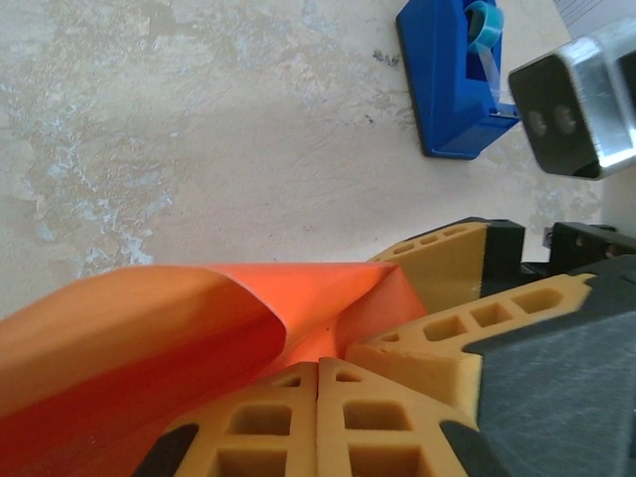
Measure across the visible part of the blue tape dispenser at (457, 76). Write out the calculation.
Physical size ≈ 7.6 cm
Edges: (409, 84), (499, 70)
Size in the image = √((499 - 409)² + (84 - 70)²) = 91 px
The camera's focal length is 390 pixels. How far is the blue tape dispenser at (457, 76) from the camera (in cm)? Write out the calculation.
Distance = focal length · physical size / size in the image = 390 · 7.6 / 91 = 32.6 cm
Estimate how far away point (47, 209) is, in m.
0.224
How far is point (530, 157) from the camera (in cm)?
40.9
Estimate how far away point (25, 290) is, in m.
0.210
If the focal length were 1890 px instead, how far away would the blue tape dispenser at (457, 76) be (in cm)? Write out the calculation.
Distance = focal length · physical size / size in the image = 1890 · 7.6 / 91 = 157.8 cm
